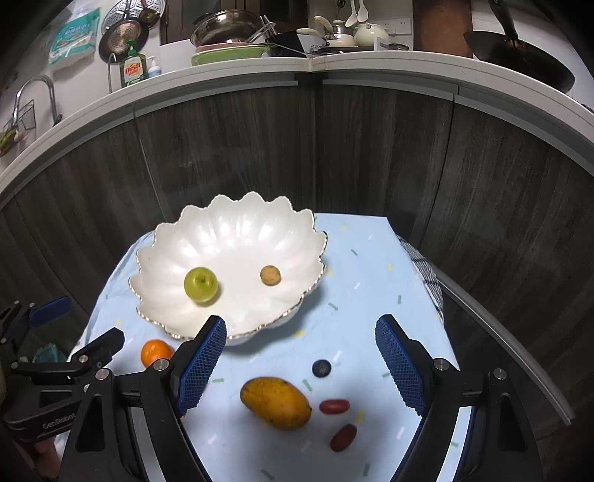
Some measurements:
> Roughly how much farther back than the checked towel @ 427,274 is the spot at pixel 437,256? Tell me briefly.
Looks like 6 cm.
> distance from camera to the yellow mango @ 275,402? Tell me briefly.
Estimated at 18 cm.
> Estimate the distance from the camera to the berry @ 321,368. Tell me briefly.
Roughly 23 cm.
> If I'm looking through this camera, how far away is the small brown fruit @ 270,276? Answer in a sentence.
The camera is 31 cm from the small brown fruit @ 270,276.
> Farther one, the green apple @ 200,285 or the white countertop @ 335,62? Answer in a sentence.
The white countertop is the more distant one.
